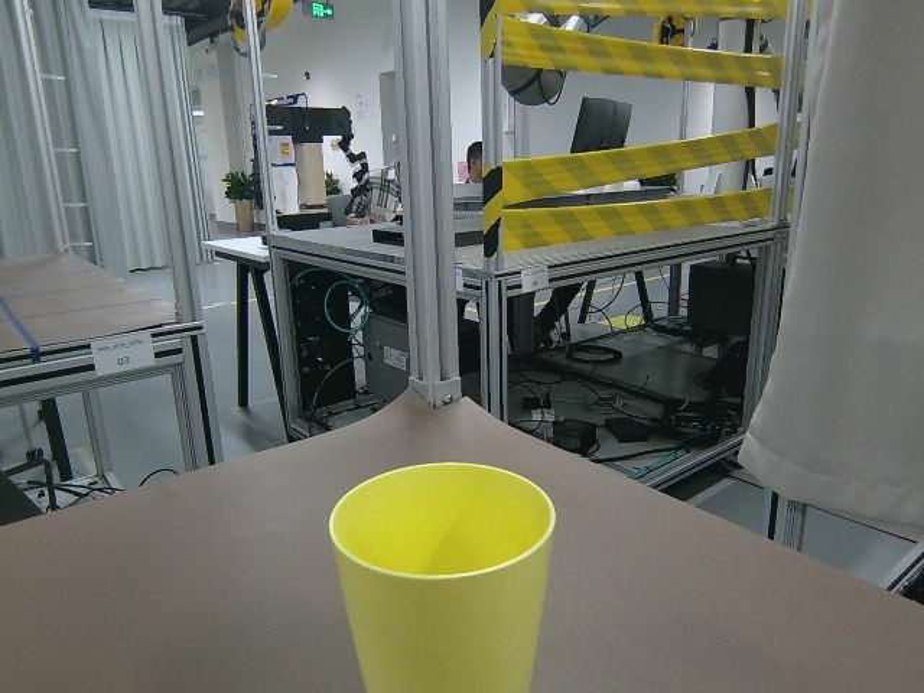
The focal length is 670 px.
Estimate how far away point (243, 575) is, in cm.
37.9
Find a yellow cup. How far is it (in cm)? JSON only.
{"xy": [443, 542], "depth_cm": 28.7}
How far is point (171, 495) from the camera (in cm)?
47.5
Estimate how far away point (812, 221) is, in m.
0.84
